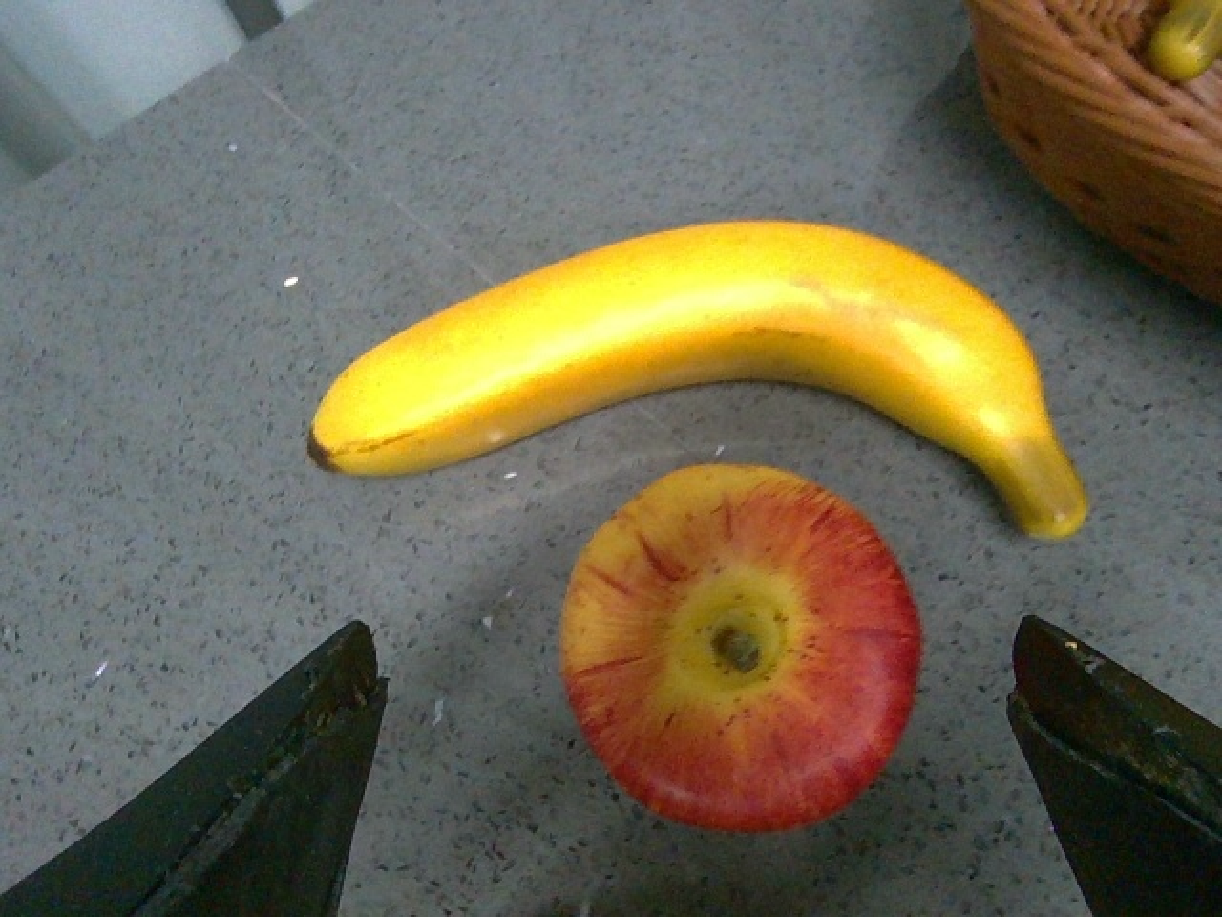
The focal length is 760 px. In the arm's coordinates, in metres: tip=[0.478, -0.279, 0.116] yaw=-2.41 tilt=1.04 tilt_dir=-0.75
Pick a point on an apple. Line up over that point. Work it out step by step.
Apple: at (739, 625)
Going straight down, the gripper lands at: (685, 685)
Error right in the picture ≈ 0.009 m
Error up in the picture ≈ 0.010 m
Picture right, in the arm's axes = (cos(yaw), sin(yaw)) = (cos(-2.41), sin(-2.41)) = (-0.744, -0.668)
Picture up, in the arm's axes = (-sin(yaw), cos(yaw)) = (0.668, -0.744)
Move = error right × picture right + error up × picture up = 0.009 × (-0.744, -0.668) + 0.010 × (0.668, -0.744) = (0.000, -0.013) m
New position = tip + move = (0.478, -0.279) + (0.000, -0.013) = (0.478, -0.292) m
Length of the move = √(0.000² + (-0.013)²) = 0.013 m
Lined up to begin with (within 0.02 m)? 0.013 < 0.02, so yes
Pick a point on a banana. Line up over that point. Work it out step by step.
Banana: at (829, 306)
Going straight down, the gripper lands at: (685, 685)
Error right in the picture ≈ 0.037 m
Error up in the picture ≈ 0.093 m
Picture right, in the arm's axes = (cos(yaw), sin(yaw)) = (cos(-2.41), sin(-2.41)) = (-0.744, -0.668)
Picture up, in the arm's axes = (-sin(yaw), cos(yaw)) = (0.668, -0.744)
Move = error right × picture right + error up × picture up = 0.037 × (-0.744, -0.668) + 0.093 × (0.668, -0.744) = (0.035, -0.094) m
New position = tip + move = (0.478, -0.279) + (0.035, -0.094) = (0.513, -0.373) m
Length of the move = √(0.035² + (-0.094)²) = 0.100 m
Lined up to begin with (within 0.02 m)? 0.100 ≥ 0.02, so no
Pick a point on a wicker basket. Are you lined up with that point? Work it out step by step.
Wicker basket: at (1121, 142)
Going straight down, the gripper lands at: (685, 685)
Error right in the picture ≈ 0.101 m
Error up in the picture ≈ 0.116 m
Picture right, in the arm's axes = (cos(yaw), sin(yaw)) = (cos(-2.41), sin(-2.41)) = (-0.744, -0.668)
Picture up, in the arm's axes = (-sin(yaw), cos(yaw)) = (0.668, -0.744)
Move = error right × picture right + error up × picture up = 0.101 × (-0.744, -0.668) + 0.116 × (0.668, -0.744) = (0.002, -0.154) m
New position = tip + move = (0.478, -0.279) + (0.002, -0.154) = (0.480, -0.433) m
Length of the move = √(0.002² + (-0.154)²) = 0.154 m
Lined up (within 0.02 m)? 0.154 ≥ 0.02, so no
